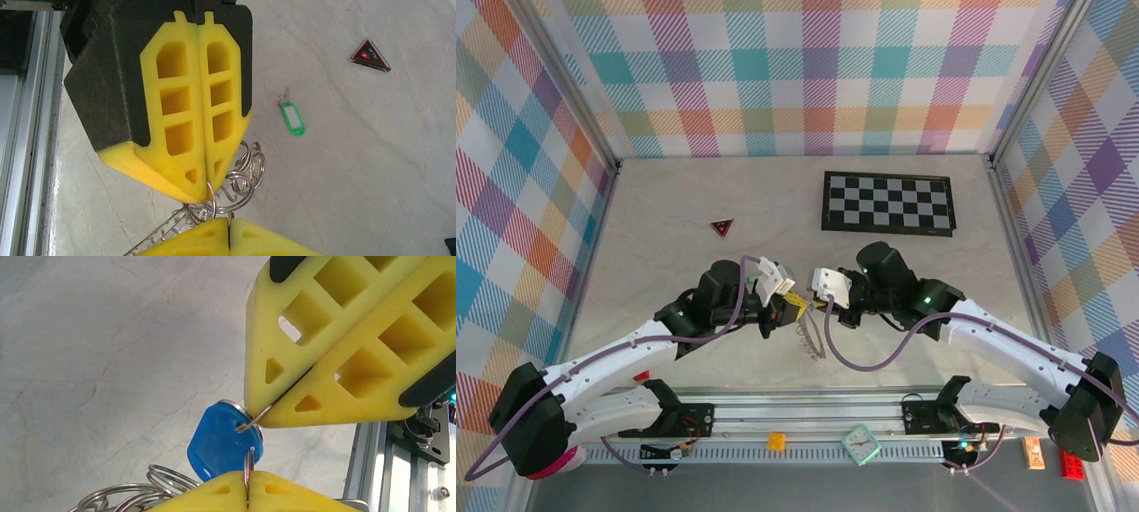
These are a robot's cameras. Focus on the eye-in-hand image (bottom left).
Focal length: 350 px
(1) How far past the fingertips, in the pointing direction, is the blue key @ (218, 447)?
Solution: Approximately 1.9 centimeters.
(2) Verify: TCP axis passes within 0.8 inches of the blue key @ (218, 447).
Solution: Yes.
